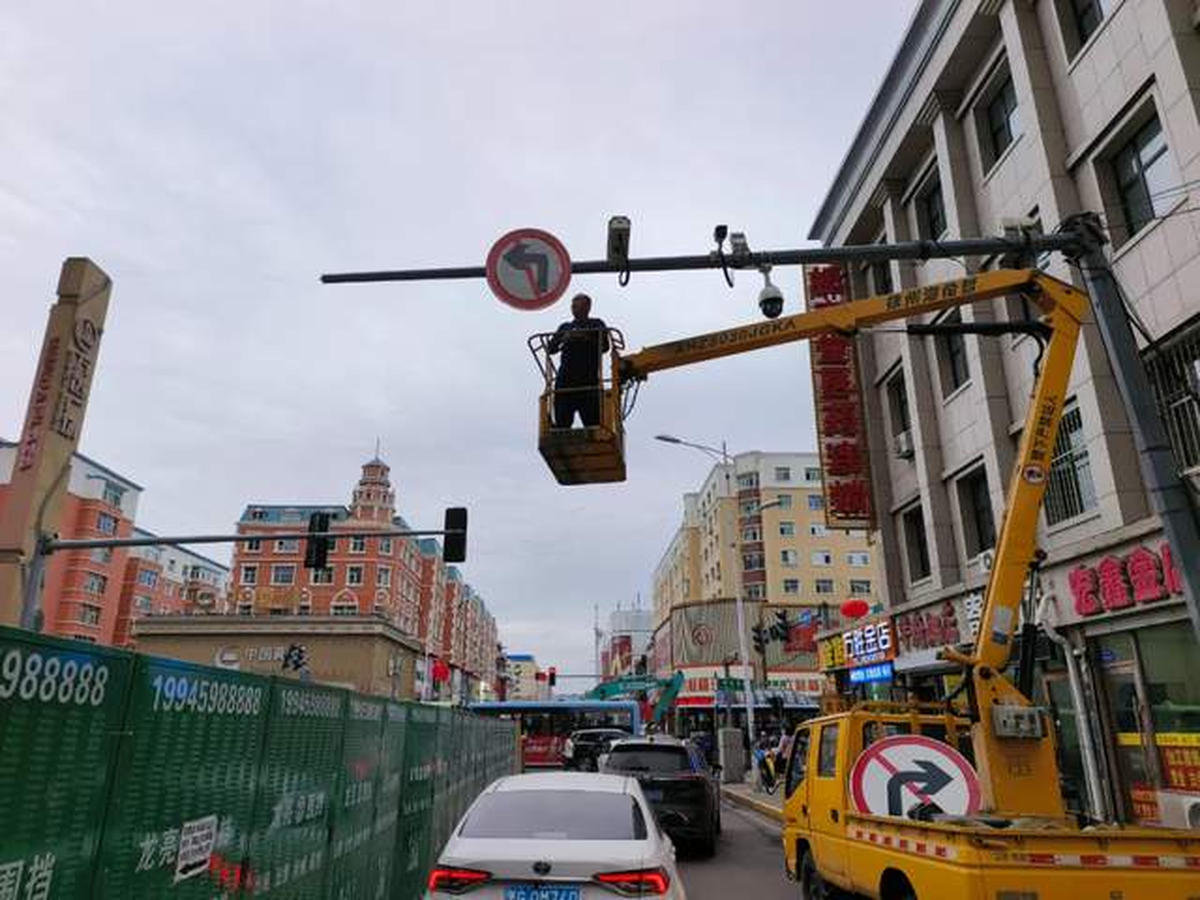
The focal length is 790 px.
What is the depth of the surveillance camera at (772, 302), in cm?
776.2
